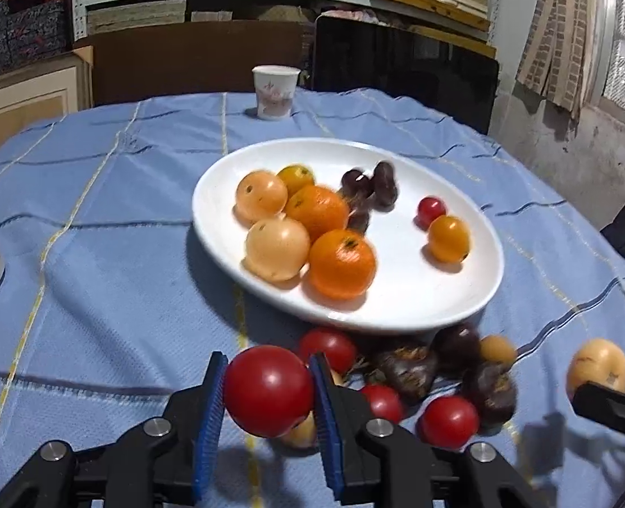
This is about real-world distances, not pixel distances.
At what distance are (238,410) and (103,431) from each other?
0.10 meters

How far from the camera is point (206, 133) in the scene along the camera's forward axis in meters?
0.46

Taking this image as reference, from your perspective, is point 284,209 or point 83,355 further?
point 284,209

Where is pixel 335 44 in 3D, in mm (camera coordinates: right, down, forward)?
(115, -823, 1177)

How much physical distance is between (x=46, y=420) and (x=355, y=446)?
0.555 feet

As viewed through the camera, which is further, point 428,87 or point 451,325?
point 428,87

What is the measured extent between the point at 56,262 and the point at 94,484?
0.22 m

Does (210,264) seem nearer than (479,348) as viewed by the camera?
No

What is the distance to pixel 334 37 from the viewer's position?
3.810 feet

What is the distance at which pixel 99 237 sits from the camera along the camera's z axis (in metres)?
0.25

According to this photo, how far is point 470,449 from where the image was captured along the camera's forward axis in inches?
2.64

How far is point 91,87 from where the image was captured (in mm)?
997

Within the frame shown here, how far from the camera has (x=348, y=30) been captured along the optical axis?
3.782 feet

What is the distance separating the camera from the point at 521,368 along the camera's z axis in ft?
0.68

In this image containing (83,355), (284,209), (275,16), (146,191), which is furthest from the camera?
(275,16)

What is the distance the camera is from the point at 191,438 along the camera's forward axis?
0.07 m

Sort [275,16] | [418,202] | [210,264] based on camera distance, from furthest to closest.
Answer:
[275,16], [418,202], [210,264]

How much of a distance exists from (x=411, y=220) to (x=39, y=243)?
33.7 centimetres

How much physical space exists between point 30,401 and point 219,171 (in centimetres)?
23.4

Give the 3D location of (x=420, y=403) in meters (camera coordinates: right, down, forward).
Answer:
(0.065, 0.085, 0.181)

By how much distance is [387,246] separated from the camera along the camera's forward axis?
284mm

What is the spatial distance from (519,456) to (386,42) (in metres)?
1.46

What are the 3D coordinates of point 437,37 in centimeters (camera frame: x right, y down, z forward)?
(60.8, -100.0, 130.3)
